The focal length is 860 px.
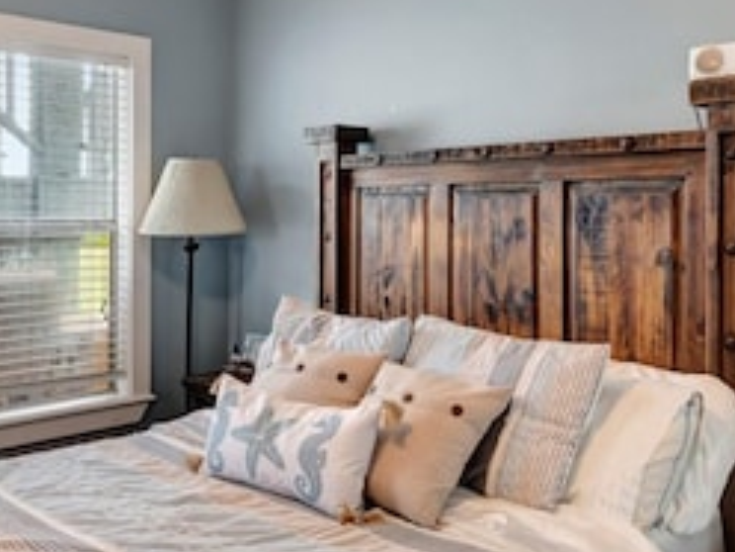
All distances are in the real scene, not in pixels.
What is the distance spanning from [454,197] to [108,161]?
155 cm

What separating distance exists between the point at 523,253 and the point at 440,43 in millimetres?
869

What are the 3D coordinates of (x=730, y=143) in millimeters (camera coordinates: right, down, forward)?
(911, -341, 2205)

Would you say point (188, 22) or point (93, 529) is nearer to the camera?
point (93, 529)

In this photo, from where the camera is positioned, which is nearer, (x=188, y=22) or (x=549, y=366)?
(x=549, y=366)

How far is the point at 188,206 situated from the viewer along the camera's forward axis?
337cm

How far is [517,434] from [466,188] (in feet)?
3.09

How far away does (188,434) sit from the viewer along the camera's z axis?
8.73 feet

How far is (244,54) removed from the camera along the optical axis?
3819 mm

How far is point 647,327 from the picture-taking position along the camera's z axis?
243 centimetres

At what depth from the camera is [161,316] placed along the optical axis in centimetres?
370

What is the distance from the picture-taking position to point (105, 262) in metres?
3.55

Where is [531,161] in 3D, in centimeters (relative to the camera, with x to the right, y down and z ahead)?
(50, -36, 265)

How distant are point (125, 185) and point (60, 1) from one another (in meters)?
0.79

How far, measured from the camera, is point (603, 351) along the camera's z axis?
221cm

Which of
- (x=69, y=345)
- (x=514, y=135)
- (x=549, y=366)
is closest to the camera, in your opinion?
(x=549, y=366)

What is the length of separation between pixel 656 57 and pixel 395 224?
102 centimetres

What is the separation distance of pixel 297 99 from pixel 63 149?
0.99 m

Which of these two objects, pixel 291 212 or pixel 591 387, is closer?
pixel 591 387

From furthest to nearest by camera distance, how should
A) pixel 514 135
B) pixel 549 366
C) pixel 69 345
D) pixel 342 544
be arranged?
pixel 69 345 > pixel 514 135 > pixel 549 366 > pixel 342 544

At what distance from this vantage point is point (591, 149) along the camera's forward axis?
250 cm

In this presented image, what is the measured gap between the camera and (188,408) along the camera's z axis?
3.76 meters

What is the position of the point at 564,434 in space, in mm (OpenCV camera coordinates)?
(466, 372, 2121)
